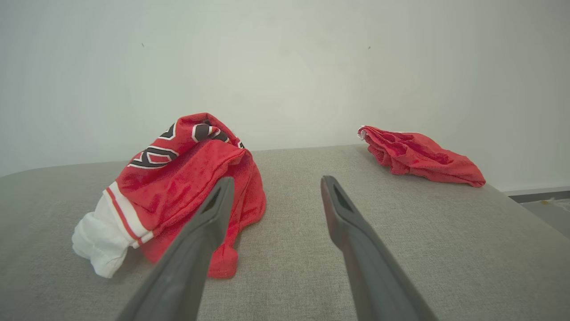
From where the camera is, is the surface at column 394, row 231 the more distant one compared to the surface at column 271, row 164? (yes/no)
=> no
distance from camera to the surface at column 215, row 42, in cm?
=> approx. 54 centimetres
How far is the surface at column 500, row 31 from where the picture was taken, in cm?
=> approx. 53 centimetres
Of the surface at column 95, row 166 and the surface at column 177, row 95, which one is farther from the camera?
=> the surface at column 177, row 95
Need depth of the surface at column 494, row 158 from the camera. I need it in cm.
=> approx. 68 centimetres
